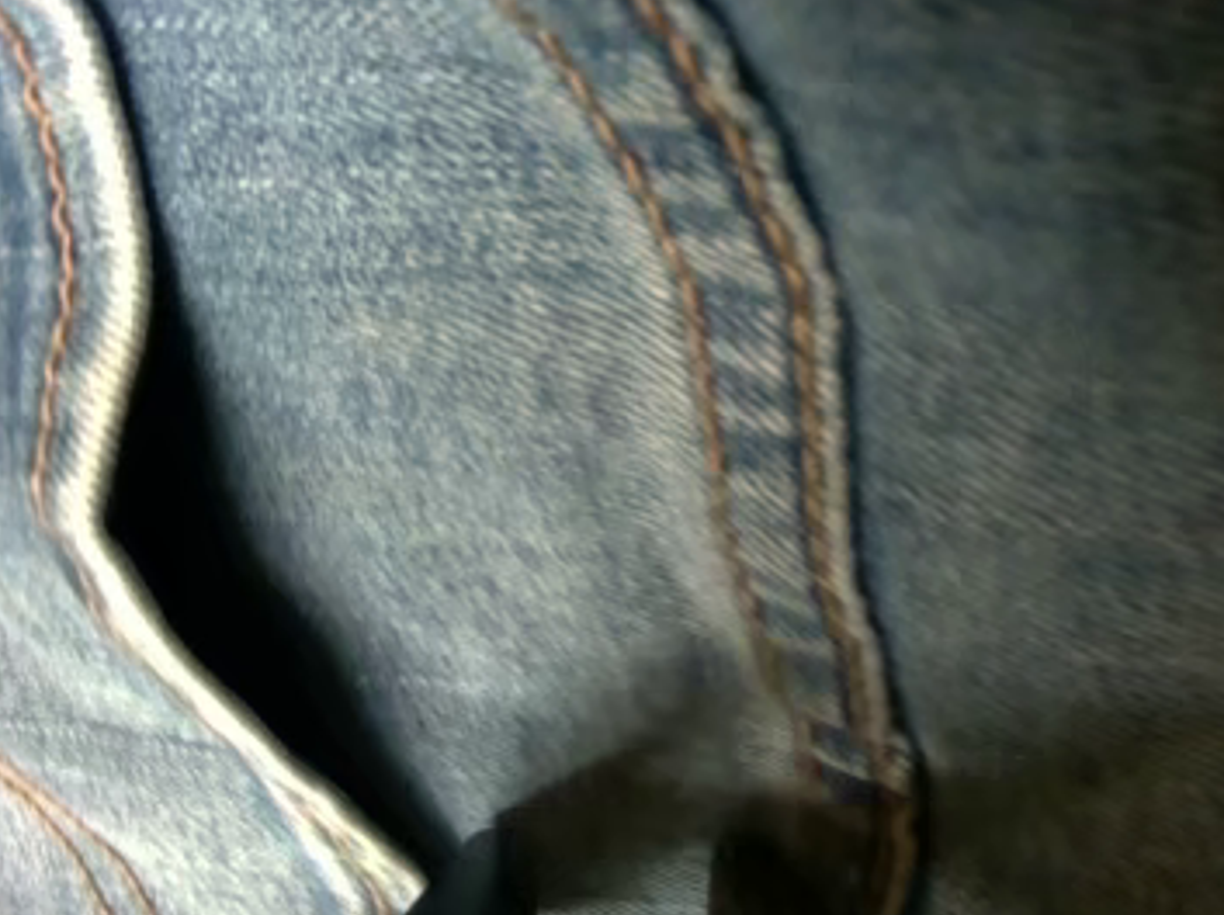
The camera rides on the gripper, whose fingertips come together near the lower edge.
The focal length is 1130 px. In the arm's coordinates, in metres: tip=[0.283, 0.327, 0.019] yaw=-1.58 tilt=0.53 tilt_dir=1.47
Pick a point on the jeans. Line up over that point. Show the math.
Jeans: pixel (632, 348)
Where the gripper would land: (614, 893)
Offset right in the image ≈ 0.001 m
Offset up in the image ≈ 0.047 m
Image right, in the arm's axes = (cos(yaw), sin(yaw)) = (cos(-1.58), sin(-1.58)) = (-0.009, -1.000)
Image up, in the arm's axes = (-sin(yaw), cos(yaw)) = (1.000, -0.009)
Move = offset right × image right + offset up × image up = 0.001 × (-0.009, -1.000) + 0.047 × (1.000, -0.009) = (0.047, -0.001) m
Target = tip + move = (0.283, 0.327) + (0.047, -0.001) = (0.330, 0.326) m
Distance to move = √(0.047² + (-0.001)²) = 0.047 m
Lined up to begin with (within 0.02 m)? 0.047 ≥ 0.02, so no
